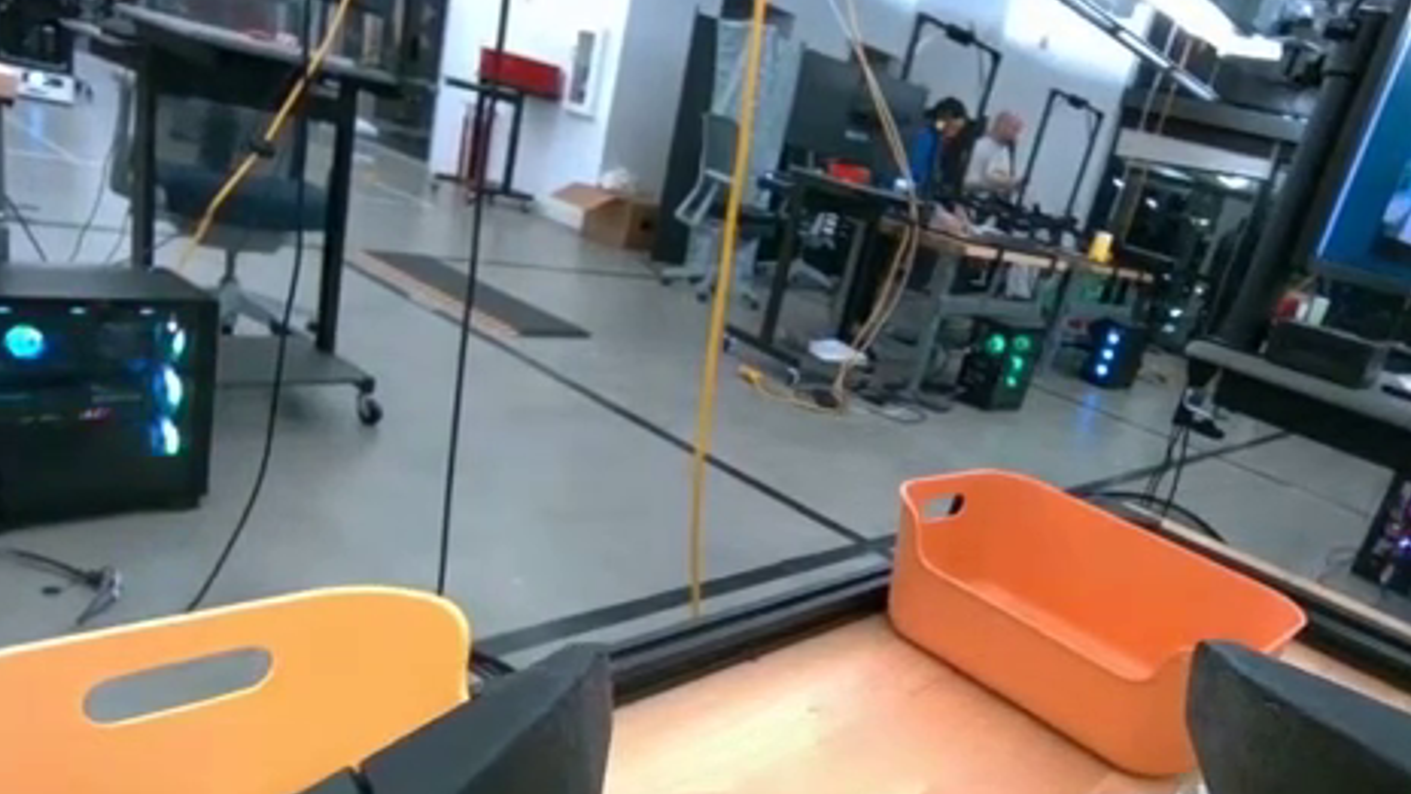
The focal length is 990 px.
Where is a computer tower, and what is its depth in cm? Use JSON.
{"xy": [56, 351], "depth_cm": 174.8}
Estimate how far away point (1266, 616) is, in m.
0.527
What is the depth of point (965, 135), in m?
4.002
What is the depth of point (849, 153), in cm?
409.2
